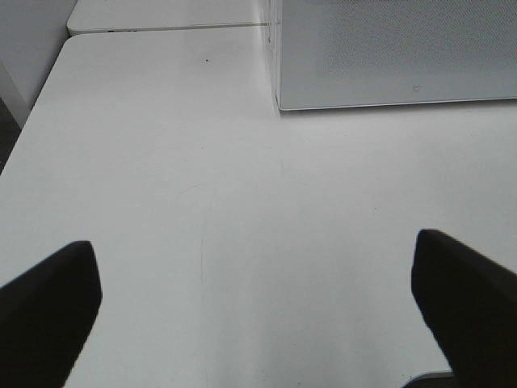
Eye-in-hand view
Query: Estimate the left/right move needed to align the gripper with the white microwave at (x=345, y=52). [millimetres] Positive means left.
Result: -109
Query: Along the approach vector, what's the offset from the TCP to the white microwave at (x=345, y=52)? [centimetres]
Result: 38.8
